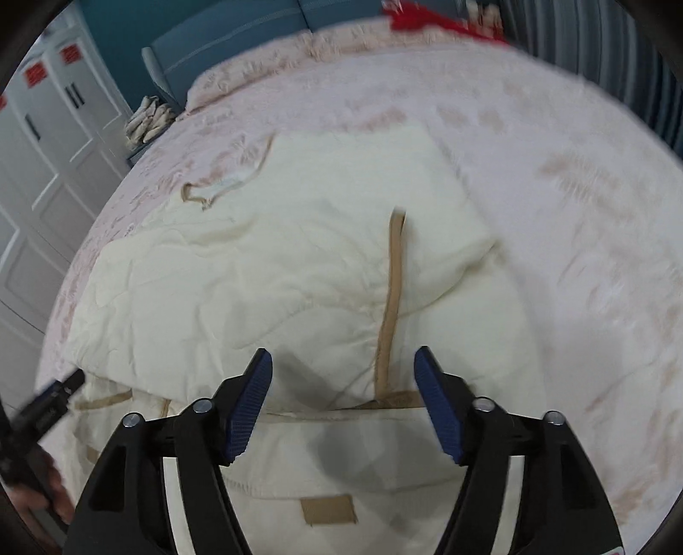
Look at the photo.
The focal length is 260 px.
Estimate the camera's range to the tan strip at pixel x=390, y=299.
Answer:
roughly 143 millimeters
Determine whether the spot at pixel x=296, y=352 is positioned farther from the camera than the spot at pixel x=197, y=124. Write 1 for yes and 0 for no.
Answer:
0
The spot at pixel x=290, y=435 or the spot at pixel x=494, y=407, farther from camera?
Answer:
the spot at pixel x=290, y=435
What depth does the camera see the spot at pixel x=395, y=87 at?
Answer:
roughly 422 millimeters
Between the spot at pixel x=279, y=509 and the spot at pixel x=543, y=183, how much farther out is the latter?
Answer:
roughly 105 millimeters
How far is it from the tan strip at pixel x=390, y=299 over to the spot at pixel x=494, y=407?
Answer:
roughly 84 millimeters
